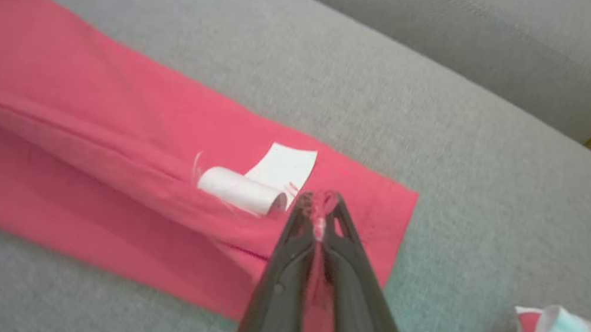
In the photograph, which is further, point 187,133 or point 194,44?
point 194,44

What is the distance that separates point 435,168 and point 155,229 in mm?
160

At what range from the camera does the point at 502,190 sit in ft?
0.584

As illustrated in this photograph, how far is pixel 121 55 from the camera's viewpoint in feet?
0.608

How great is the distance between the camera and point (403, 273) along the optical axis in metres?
0.143

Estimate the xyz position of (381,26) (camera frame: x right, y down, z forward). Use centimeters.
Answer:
(11.3, -18.4, 38.3)

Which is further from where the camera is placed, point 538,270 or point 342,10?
point 342,10

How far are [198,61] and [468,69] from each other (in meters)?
0.333

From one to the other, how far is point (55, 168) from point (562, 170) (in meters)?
0.318

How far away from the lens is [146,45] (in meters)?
0.200

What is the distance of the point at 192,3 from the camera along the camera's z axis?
9.12 inches

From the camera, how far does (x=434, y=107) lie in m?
0.209

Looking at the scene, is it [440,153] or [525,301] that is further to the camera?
[440,153]

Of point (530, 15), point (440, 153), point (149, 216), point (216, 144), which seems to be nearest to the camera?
point (149, 216)

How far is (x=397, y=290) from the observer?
13.9cm

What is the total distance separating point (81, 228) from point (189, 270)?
5.3cm

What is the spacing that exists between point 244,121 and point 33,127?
96 millimetres

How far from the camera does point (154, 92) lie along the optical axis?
0.172m

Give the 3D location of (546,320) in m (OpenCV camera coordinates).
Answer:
(0.100, 0.062, 0.103)

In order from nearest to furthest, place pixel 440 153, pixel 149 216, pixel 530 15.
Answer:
pixel 149 216 < pixel 440 153 < pixel 530 15

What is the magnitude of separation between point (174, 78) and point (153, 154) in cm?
6.7

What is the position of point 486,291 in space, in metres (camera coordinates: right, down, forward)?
(0.102, 0.067, 0.144)

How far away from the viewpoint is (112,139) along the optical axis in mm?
136
